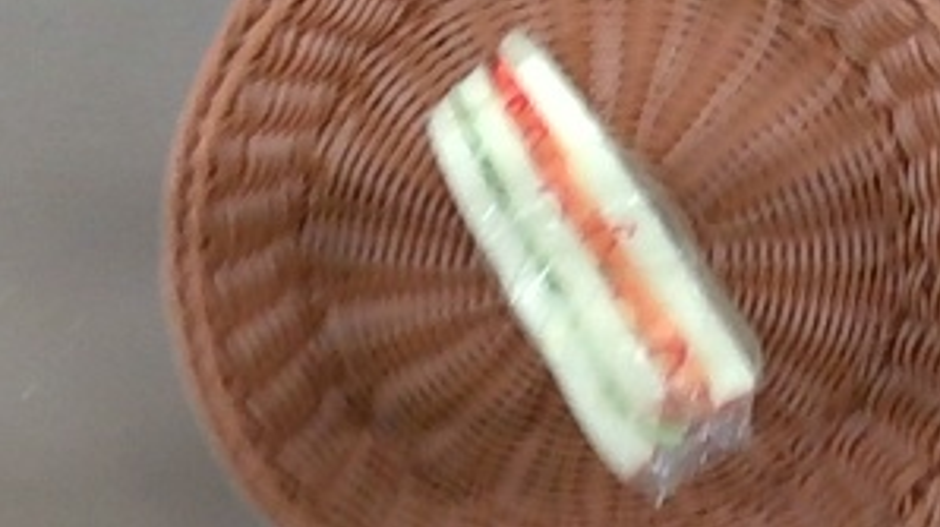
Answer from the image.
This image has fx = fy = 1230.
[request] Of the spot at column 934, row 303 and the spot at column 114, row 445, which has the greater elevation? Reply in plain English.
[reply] It's the spot at column 934, row 303.
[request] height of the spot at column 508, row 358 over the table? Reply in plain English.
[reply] Its height is 0.6 inches.
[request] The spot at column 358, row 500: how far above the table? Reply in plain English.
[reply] Its height is 1.3 inches.
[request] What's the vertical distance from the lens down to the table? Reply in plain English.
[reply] The camera is at 17.5 inches.
